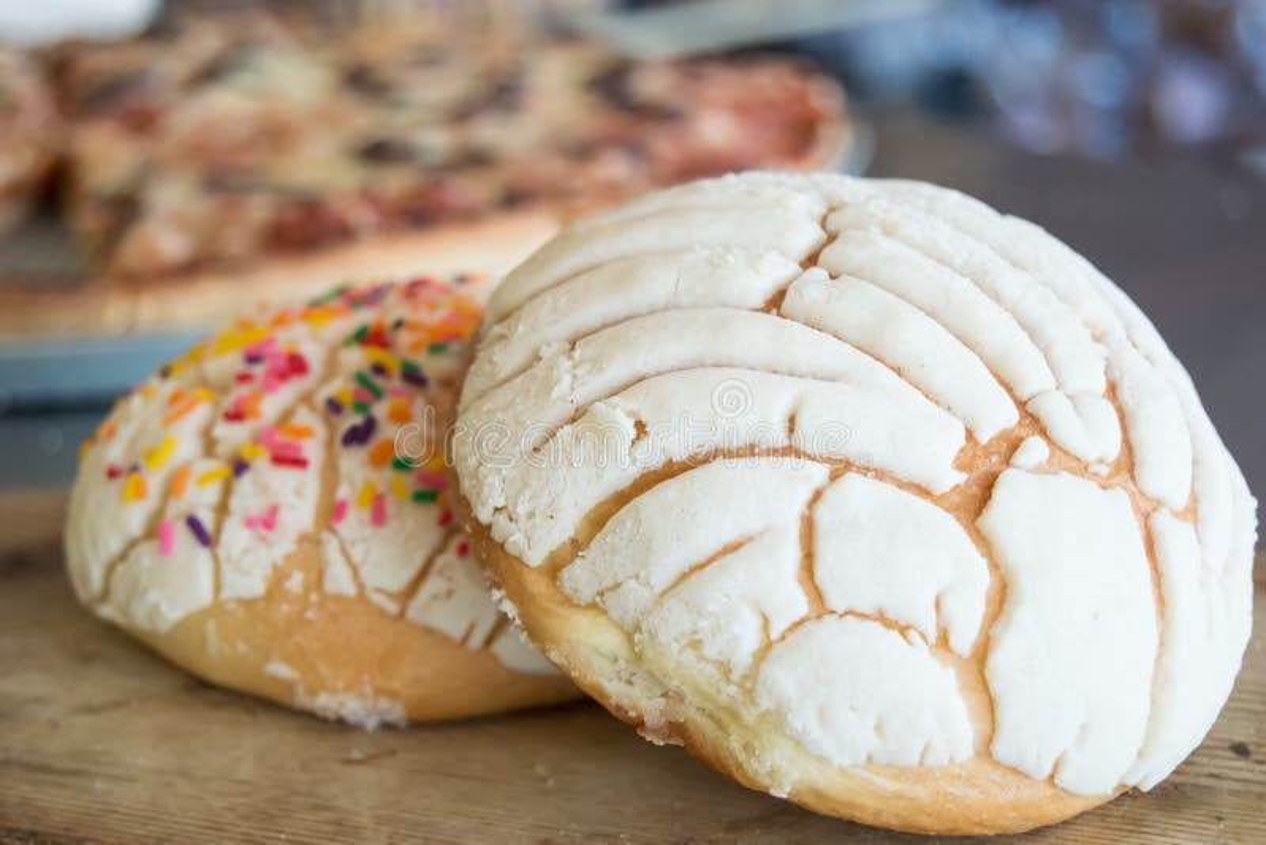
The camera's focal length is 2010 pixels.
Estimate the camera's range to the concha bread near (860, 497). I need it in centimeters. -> 28.1
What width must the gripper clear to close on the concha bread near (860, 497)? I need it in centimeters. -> 11.8
